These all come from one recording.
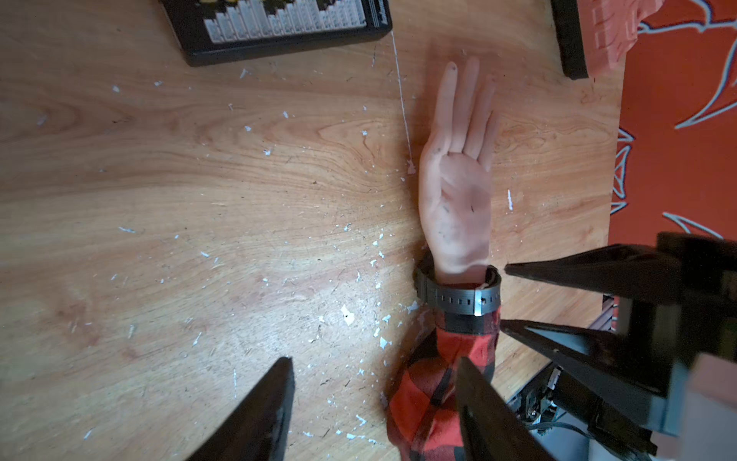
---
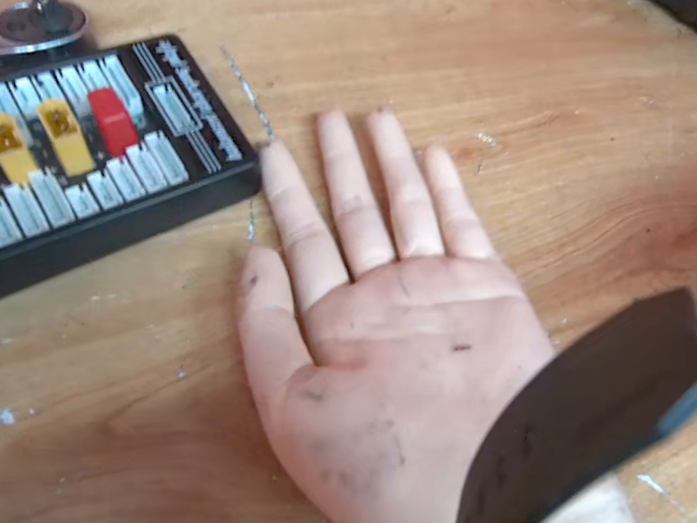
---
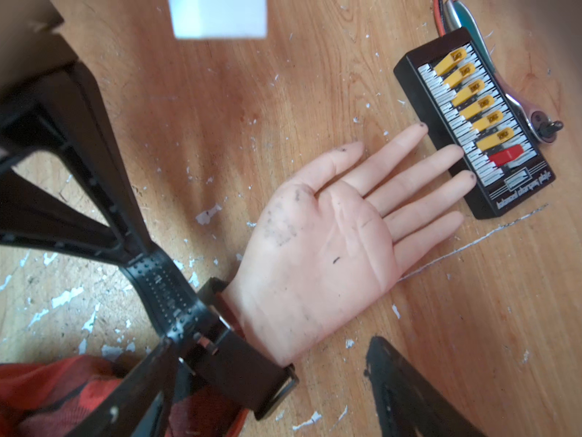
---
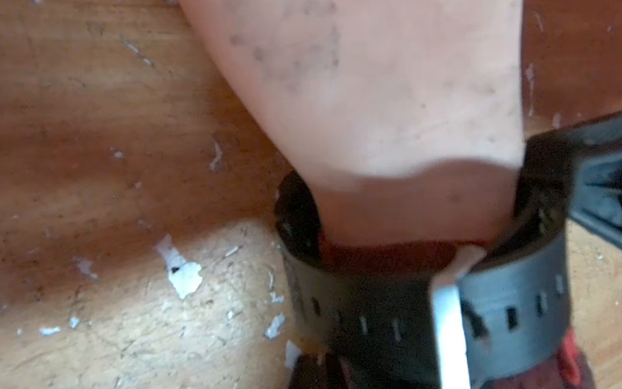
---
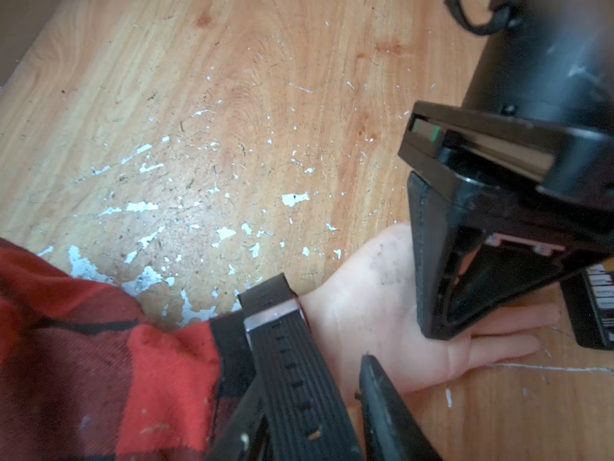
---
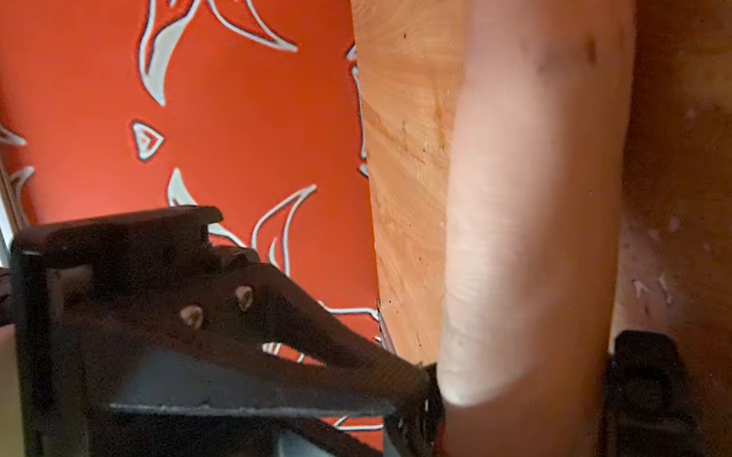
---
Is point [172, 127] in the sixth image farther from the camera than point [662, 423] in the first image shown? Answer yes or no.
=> yes
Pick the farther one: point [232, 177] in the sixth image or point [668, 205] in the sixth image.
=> point [232, 177] in the sixth image
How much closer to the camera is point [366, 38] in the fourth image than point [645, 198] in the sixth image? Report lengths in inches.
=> 2.0 inches
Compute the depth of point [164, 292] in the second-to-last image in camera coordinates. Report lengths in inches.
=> approximately 6.7 inches
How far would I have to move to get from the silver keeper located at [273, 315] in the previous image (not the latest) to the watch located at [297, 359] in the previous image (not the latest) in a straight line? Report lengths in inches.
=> approximately 0.9 inches
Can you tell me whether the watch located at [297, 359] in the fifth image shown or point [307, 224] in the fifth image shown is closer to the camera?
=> the watch located at [297, 359] in the fifth image shown
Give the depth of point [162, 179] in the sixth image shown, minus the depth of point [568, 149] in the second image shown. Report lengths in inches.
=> 16.1 inches
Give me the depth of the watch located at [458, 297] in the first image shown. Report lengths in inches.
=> approximately 9.0 inches
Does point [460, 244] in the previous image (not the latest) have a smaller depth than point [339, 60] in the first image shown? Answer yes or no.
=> yes
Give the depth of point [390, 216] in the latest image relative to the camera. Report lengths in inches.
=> approximately 21.3 inches
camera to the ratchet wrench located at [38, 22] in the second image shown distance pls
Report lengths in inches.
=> approximately 9.0 inches
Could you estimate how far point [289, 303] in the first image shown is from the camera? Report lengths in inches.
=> approximately 7.9 inches
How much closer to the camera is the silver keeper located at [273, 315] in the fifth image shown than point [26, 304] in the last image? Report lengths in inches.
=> 1.7 inches
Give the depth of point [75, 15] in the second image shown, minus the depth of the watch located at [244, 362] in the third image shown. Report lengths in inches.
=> 4.5 inches
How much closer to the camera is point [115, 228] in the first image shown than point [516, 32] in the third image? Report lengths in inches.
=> 4.5 inches
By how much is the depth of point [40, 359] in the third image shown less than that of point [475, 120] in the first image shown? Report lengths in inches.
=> 4.0 inches
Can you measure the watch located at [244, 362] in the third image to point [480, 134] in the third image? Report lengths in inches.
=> approximately 9.4 inches
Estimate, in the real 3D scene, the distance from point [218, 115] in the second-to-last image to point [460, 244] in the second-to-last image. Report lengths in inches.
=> approximately 7.5 inches
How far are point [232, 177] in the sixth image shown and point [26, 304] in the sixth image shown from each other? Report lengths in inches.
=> approximately 21.3 inches
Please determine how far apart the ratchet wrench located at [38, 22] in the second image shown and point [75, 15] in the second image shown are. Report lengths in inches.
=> approximately 0.5 inches
